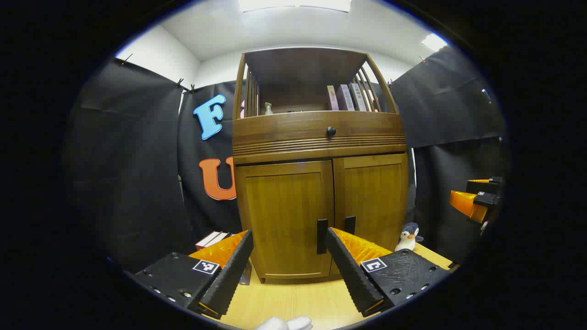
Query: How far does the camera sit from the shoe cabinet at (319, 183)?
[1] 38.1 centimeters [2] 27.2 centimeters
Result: 1
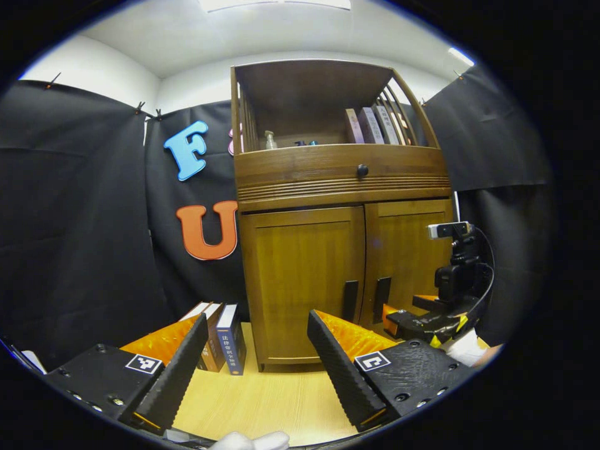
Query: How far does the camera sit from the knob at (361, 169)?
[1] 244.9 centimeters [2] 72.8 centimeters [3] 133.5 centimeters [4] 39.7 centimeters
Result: 4
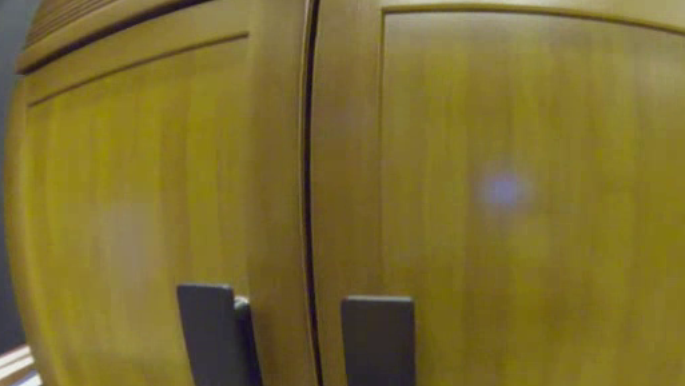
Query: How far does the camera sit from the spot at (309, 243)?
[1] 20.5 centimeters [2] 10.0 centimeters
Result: 1
